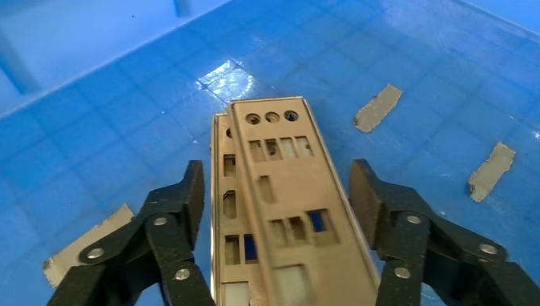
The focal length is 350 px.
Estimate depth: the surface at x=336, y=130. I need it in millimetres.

207 mm

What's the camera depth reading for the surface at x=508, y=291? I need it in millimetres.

87 mm

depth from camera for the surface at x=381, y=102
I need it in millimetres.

220 mm

